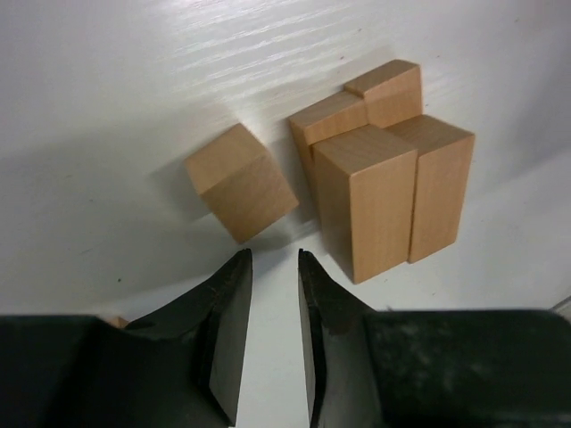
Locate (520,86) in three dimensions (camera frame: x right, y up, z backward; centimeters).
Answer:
(11.3, 6.3, -16.9)

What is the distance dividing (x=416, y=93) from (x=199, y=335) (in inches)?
4.42

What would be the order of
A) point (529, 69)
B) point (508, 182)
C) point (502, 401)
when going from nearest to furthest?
point (502, 401) < point (529, 69) < point (508, 182)

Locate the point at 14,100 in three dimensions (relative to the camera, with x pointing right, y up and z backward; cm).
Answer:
(-7.1, 3.0, -9.0)

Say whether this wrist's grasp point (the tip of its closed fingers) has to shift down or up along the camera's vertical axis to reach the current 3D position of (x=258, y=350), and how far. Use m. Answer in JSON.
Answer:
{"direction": "down", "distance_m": 0.056}

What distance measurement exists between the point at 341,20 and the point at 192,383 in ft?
0.374

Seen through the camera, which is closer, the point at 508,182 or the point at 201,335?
the point at 201,335

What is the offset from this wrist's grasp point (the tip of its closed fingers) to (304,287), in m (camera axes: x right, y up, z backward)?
(0.011, -0.002, 0.050)

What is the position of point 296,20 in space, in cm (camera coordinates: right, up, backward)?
(0.2, 6.1, -10.9)

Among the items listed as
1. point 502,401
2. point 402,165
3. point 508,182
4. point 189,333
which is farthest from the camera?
point 508,182

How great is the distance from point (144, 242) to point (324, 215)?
68mm

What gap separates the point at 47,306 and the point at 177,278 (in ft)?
0.150

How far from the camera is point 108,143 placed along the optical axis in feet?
0.344

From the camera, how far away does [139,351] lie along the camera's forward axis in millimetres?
45

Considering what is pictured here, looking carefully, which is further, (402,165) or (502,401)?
(402,165)

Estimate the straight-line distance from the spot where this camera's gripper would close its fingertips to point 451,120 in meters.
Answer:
0.104

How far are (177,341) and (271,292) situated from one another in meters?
0.119

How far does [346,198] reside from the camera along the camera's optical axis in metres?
0.110

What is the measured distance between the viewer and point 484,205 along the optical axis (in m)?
0.209

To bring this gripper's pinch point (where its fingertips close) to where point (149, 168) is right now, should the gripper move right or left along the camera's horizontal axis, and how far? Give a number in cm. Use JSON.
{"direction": "left", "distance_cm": 3.9}

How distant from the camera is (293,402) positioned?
23.6 cm

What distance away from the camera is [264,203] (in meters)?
0.110

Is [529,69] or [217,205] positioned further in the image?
[529,69]

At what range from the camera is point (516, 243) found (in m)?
0.253

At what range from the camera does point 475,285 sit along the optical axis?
0.262 m

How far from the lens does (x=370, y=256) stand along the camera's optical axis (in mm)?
127

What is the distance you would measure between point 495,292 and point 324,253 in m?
0.194
